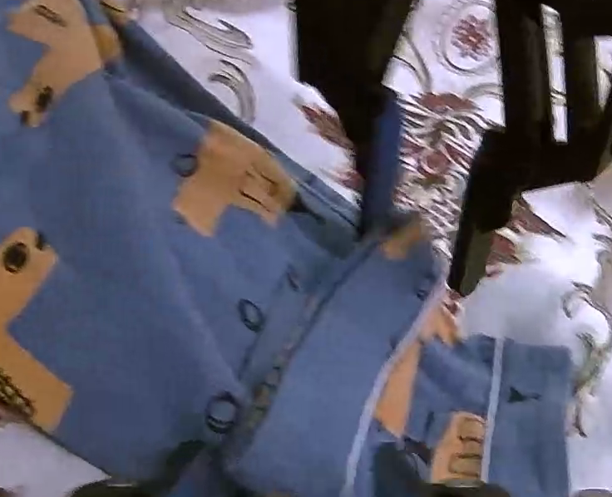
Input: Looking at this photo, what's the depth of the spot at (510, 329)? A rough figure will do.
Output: 27 cm.
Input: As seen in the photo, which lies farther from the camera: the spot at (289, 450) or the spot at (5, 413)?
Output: The spot at (289, 450).
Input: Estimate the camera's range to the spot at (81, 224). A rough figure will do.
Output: 17 cm.
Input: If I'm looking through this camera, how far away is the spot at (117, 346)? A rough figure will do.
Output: 16 cm.
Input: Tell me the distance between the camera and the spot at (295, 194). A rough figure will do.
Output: 25 cm.
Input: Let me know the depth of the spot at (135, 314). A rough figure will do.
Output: 17 cm.
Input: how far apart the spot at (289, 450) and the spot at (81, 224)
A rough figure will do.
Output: 9 cm.
